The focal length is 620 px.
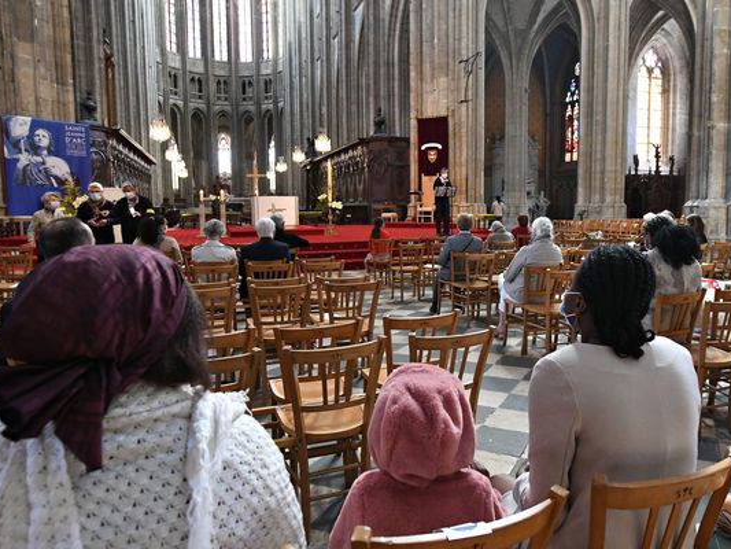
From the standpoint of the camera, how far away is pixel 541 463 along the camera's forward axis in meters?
1.79

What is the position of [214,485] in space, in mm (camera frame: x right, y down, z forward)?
(-298, 417, 1236)

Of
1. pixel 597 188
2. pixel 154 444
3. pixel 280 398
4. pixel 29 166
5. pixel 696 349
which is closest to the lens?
pixel 154 444

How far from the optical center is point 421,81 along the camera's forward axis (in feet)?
69.5

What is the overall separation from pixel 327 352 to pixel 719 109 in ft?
49.6

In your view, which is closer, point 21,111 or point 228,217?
point 21,111

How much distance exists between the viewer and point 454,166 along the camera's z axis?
795 inches

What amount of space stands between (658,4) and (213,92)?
102ft

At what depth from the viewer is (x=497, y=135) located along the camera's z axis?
31.9 metres

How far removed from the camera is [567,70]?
32.2 m

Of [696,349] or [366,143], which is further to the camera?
[366,143]

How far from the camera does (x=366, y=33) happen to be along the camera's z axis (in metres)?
27.4

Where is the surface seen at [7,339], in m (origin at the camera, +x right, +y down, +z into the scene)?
(-0.62, 0.11, 1.08)

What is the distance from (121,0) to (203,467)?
3001 cm

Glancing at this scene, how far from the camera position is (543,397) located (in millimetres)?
1777

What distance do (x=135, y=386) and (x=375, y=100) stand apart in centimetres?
2646

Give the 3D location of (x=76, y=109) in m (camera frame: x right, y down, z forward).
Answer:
(-8.55, -4.89, 18.56)

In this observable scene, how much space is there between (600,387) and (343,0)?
31.8 metres

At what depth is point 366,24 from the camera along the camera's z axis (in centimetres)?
2710

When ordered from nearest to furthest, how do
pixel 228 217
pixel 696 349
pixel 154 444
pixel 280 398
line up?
pixel 154 444 → pixel 280 398 → pixel 696 349 → pixel 228 217

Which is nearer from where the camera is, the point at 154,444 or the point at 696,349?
the point at 154,444

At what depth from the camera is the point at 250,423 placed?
136cm

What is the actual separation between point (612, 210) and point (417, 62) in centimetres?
839
